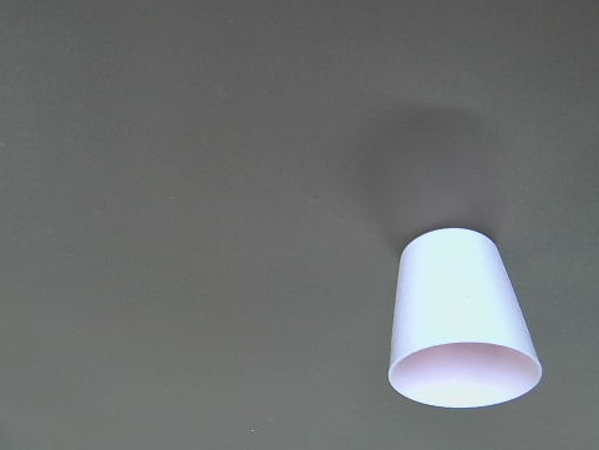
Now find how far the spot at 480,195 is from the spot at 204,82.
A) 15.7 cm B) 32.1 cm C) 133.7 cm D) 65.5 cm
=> A) 15.7 cm
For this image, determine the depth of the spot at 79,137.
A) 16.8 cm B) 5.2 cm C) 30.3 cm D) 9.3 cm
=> C) 30.3 cm
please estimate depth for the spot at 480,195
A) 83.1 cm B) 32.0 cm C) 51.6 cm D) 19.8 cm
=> B) 32.0 cm
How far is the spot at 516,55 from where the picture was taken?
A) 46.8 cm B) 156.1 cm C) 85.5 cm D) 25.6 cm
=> D) 25.6 cm
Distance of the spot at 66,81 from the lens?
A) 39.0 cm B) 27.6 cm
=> B) 27.6 cm
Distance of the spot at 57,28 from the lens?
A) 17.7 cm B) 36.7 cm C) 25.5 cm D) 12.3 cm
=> C) 25.5 cm
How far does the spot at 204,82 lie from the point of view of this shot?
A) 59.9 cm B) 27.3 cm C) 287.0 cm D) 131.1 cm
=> B) 27.3 cm
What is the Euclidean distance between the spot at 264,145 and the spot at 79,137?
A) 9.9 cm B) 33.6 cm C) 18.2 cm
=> A) 9.9 cm
